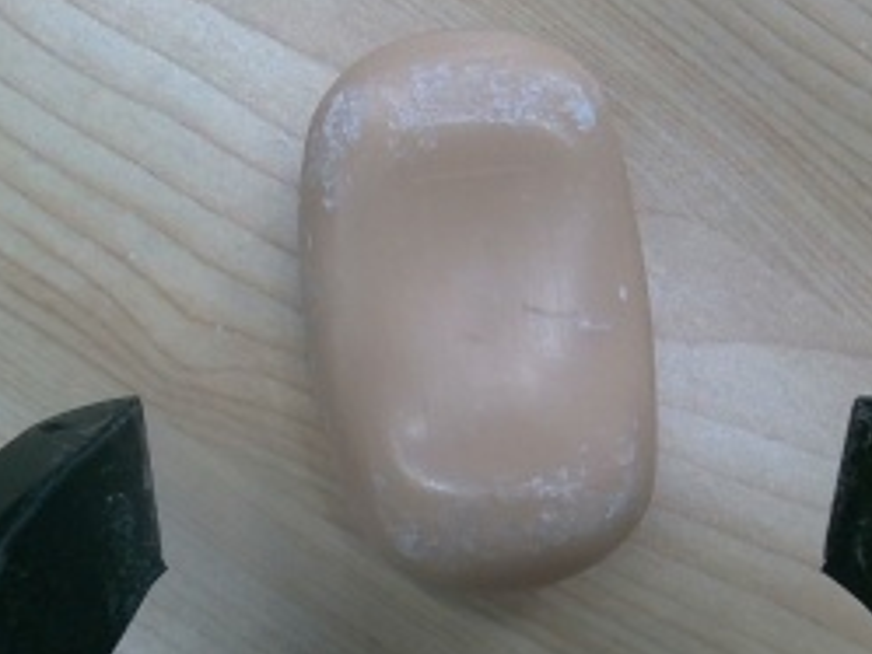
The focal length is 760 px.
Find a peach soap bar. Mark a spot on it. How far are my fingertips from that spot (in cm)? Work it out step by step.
Where the fingertips would meet: at (510, 452), depth ≈ 11.2 cm
Peach soap bar: at (474, 281), depth ≈ 11.9 cm
Ahead = object depth - fingertip depth = 11.9 - 11.2 = 0.7 cm
Right of the fingertips ≈ -0.5 cm
Down from the fingertips ≈ -2.6 cm
Straight-line distance = √(ahead² + right² + down²) = √(0.7² + (-0.5)² + (-2.6)²) = 2.7 cm
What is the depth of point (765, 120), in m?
0.146
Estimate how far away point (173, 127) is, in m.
0.140
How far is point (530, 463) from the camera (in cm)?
11.9
